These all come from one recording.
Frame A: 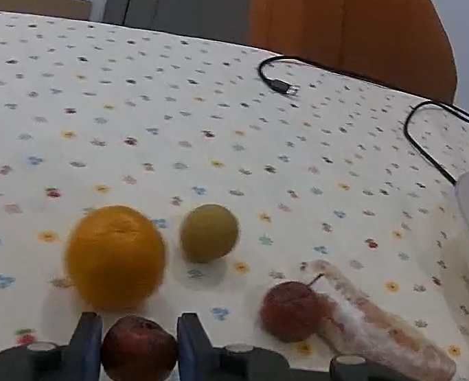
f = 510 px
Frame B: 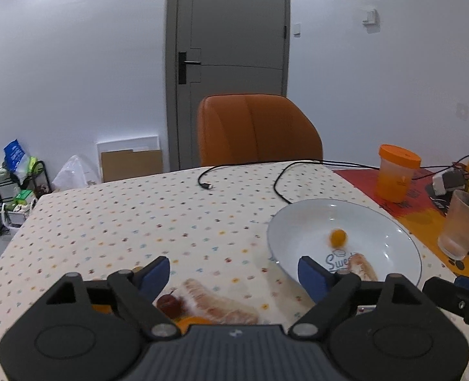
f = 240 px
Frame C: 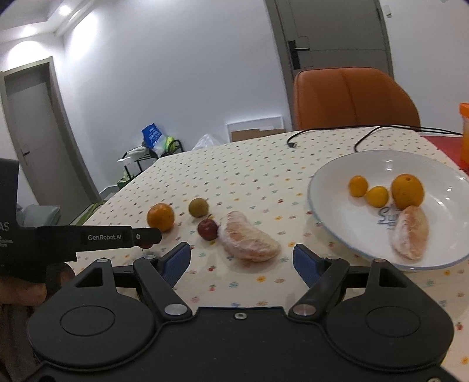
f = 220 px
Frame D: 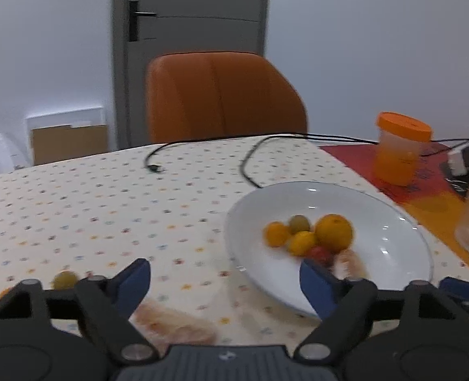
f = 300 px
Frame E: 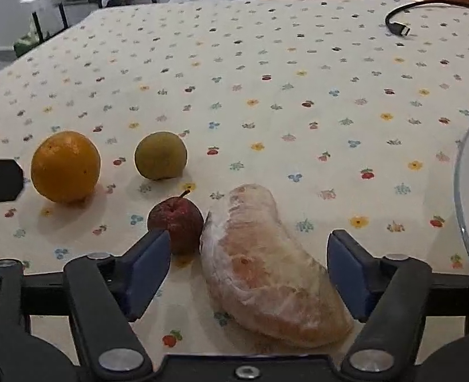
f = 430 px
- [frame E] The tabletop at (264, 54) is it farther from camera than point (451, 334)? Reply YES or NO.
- YES
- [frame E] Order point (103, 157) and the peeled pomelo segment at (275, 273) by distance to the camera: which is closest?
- the peeled pomelo segment at (275, 273)
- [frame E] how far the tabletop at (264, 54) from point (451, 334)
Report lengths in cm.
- roughly 27.0 cm
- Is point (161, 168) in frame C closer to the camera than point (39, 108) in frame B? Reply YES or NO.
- YES
